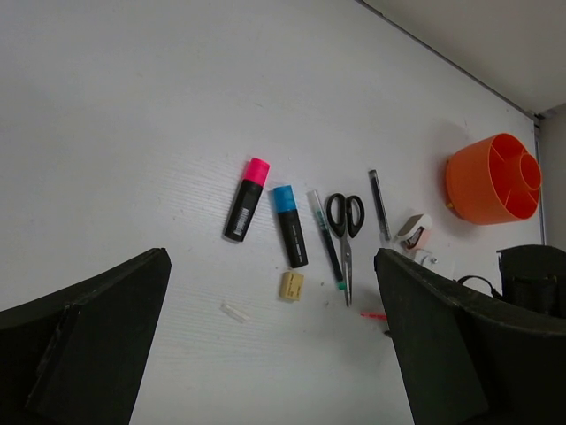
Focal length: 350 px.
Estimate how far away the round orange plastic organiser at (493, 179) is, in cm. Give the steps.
Actual span ≈ 13.6 cm
Edges: (488, 138), (498, 222)
Span in the image = √((498 - 488)² + (222 - 138)²) = 85 px
Depth = focal length × actual span / span in the image = 350 × 13.6 / 85 = 56.0 cm
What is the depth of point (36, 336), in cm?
7.1
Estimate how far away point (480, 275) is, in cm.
63.0
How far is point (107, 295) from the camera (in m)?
0.099
